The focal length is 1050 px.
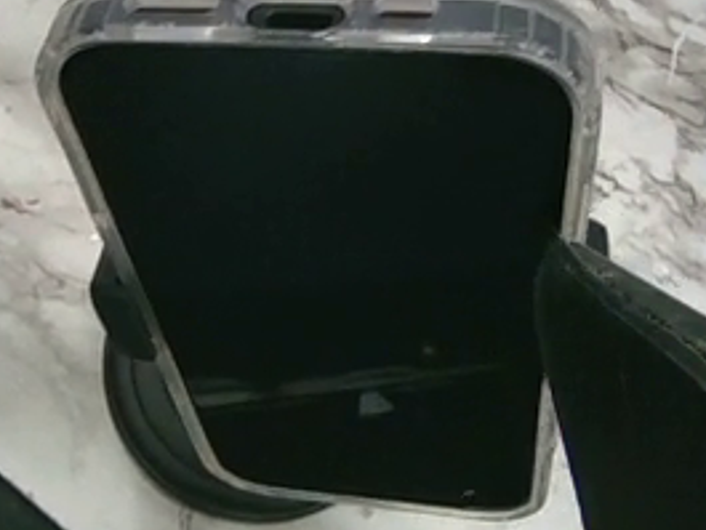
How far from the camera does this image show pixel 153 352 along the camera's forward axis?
0.203 metres

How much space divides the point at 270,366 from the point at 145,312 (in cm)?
2.7

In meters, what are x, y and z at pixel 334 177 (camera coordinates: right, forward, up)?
(-0.003, 0.152, 0.013)

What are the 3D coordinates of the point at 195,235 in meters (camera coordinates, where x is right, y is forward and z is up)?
(-0.026, 0.169, 0.005)

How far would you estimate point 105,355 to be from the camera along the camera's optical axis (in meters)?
0.378

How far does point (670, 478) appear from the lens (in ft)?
0.349

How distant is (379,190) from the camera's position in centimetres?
15.2

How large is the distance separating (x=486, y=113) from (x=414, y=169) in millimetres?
16

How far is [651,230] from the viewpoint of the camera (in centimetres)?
42.9

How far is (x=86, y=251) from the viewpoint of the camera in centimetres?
39.1

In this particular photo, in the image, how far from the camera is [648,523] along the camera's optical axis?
4.45 inches

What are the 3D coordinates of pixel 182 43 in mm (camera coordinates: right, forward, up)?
(-22, 133, 29)

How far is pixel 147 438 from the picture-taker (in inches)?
14.48

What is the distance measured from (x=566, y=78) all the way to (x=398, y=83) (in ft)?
0.069

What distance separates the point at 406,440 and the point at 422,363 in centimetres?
3.3

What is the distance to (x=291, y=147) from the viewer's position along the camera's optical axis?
0.148 meters
